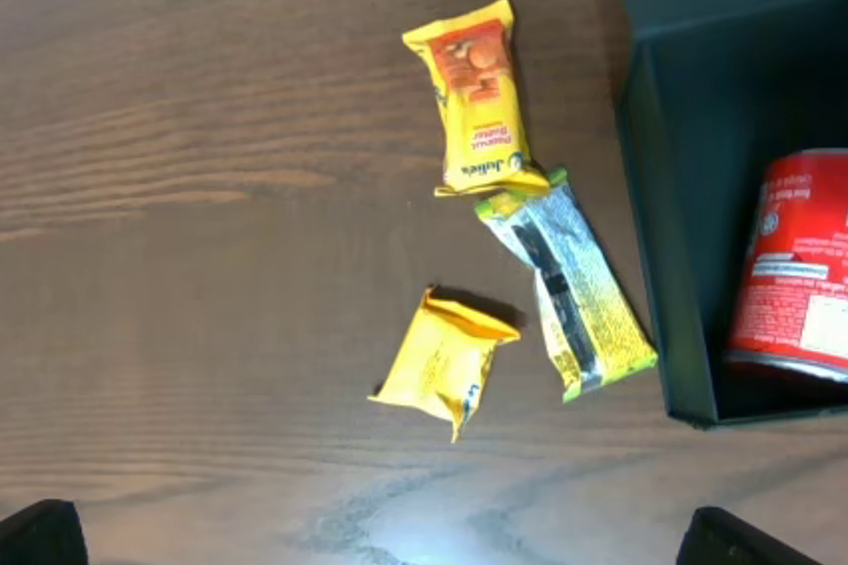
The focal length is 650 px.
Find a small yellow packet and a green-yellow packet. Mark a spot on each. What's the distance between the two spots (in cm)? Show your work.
Small yellow packet: pixel (445, 356), depth ≈ 35.8 cm
Green-yellow packet: pixel (581, 290), depth ≈ 34.6 cm
Gap across the image ≈ 8.0 cm
Depth gap = 35.8 - 34.6 = 1.2 cm
Straight-line distance = sqrt(gap across the image^2 + depth gap^2) = sqrt(8.0^2 + 1.2^2) = 8.1 cm
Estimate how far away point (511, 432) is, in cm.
37.2
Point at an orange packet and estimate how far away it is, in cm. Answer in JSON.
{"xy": [475, 96], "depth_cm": 36.6}
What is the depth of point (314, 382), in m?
0.403
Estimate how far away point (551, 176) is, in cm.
37.5
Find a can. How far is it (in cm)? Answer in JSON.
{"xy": [829, 266], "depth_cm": 27.7}
